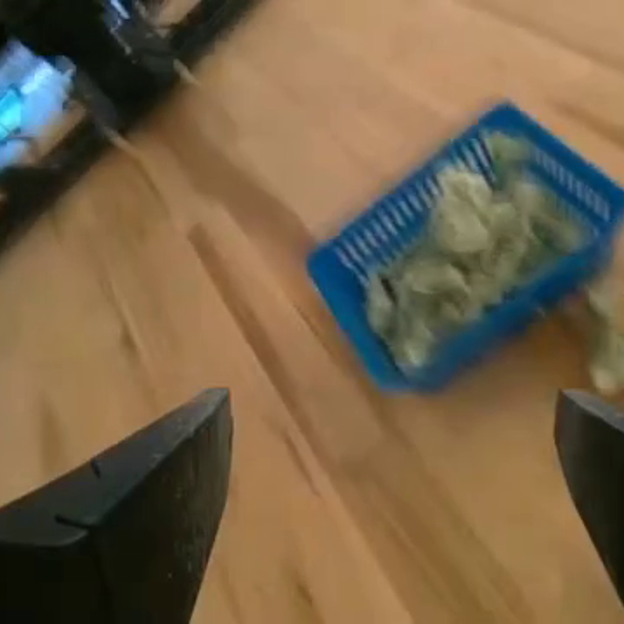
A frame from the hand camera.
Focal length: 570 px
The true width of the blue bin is 0.16 metres.
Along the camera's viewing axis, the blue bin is 0.35 metres out.
